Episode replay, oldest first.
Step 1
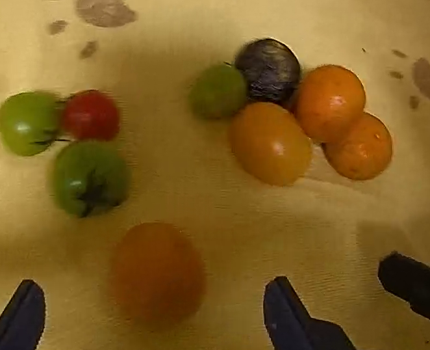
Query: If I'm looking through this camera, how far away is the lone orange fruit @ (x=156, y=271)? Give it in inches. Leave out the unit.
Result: 5
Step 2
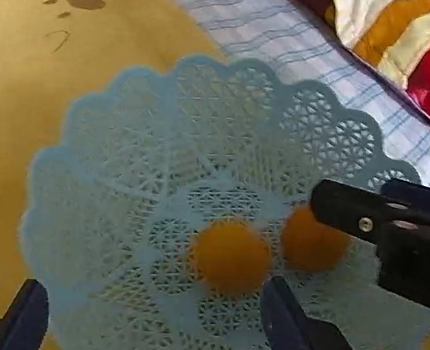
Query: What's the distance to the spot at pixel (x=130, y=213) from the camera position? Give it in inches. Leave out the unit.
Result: 9
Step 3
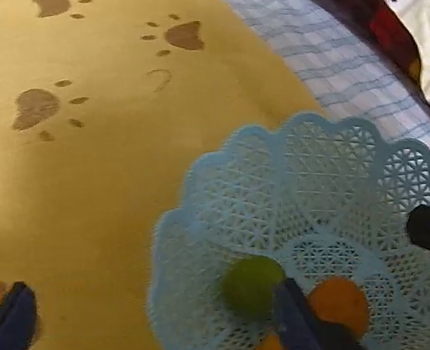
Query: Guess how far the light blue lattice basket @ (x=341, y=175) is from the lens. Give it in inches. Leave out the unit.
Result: 10
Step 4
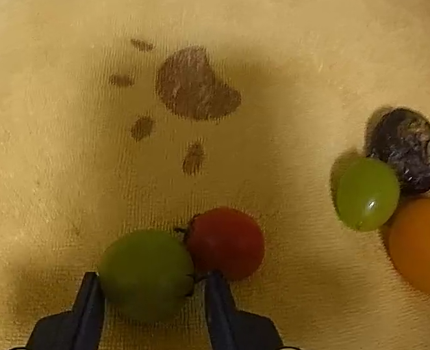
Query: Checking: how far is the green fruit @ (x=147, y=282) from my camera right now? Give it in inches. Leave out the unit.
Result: 4
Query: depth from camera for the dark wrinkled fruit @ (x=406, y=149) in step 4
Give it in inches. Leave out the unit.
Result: 7
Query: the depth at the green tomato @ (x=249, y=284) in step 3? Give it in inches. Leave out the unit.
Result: 8
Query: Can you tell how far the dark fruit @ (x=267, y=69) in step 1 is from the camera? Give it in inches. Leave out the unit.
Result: 9
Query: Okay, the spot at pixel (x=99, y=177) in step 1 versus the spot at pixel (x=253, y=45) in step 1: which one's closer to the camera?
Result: spot at pixel (x=99, y=177) in step 1
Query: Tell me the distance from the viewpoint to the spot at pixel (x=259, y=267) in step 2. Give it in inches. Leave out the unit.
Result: 8
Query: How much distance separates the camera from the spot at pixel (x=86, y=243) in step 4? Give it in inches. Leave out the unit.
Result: 5
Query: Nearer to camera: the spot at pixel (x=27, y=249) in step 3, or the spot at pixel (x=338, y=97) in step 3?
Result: spot at pixel (x=27, y=249) in step 3
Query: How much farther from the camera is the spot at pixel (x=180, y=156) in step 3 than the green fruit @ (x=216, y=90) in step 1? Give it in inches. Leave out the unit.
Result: 3
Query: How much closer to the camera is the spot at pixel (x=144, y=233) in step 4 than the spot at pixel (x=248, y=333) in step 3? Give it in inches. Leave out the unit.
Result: 3
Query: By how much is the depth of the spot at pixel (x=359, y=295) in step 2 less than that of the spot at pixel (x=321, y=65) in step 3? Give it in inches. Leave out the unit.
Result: 7
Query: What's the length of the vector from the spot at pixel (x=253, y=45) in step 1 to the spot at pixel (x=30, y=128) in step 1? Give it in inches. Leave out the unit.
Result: 5
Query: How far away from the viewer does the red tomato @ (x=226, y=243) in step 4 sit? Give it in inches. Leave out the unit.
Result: 5
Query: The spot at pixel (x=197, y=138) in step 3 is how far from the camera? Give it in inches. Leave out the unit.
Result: 11
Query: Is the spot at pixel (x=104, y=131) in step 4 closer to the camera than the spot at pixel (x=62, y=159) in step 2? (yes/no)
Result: Yes
